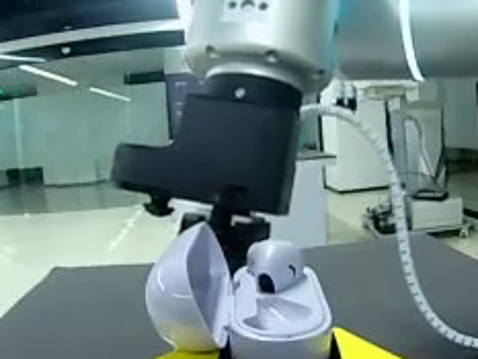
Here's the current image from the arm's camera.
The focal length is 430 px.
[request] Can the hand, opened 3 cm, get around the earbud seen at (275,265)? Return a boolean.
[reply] True
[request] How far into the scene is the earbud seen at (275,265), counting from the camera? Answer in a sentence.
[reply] From the viewpoint of this photo, the earbud seen at (275,265) is 11.7 cm away.
